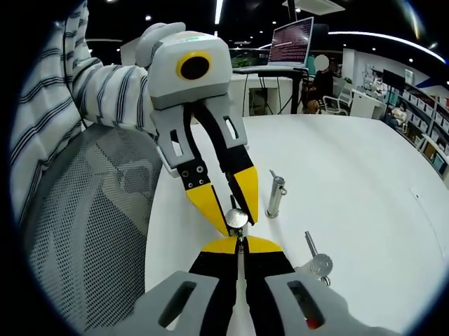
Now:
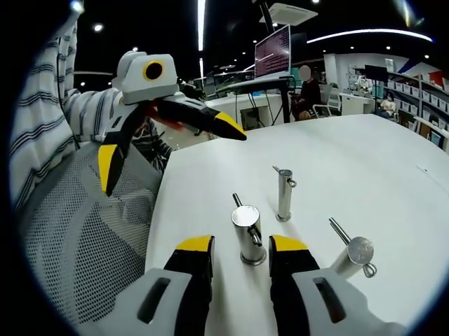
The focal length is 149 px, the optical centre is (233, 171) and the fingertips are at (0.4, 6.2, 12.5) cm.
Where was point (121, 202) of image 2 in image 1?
[119, 172]
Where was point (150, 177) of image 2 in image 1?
[152, 152]
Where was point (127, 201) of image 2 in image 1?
[125, 172]
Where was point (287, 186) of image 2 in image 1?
[278, 191]
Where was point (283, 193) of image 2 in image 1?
[275, 196]
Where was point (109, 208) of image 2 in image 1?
[109, 181]
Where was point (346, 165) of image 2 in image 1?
[341, 173]
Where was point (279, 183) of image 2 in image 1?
[272, 185]
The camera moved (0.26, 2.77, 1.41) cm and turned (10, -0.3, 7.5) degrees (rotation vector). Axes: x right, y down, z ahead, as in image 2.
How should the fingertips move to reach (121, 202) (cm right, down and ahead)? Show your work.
In image 1: (119, 172)
Lens distortion: too large to triangulate
Depth by eye ≈ 19.4 cm
Right of the camera ≈ -19.1 cm
Down from the camera ≈ 5.3 cm
Offset = (right, down, depth) − fingertips = (-19.1, 5.3, 19.4) − (0.4, 6.2, 12.5) = (-19.5, -0.9, 6.9) cm
Between the fingers? no
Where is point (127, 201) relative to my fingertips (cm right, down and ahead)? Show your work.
In image 1: (125, 172)
Lens distortion: too large to triangulate
Depth by eye ≈ 20.7 cm
Right of the camera ≈ -18.6 cm
Down from the camera ≈ 5.3 cm
Offset = (right, down, depth) − fingertips = (-18.6, 5.3, 20.7) − (0.4, 6.2, 12.5) = (-19.0, -0.9, 8.2) cm
Between the fingers? no
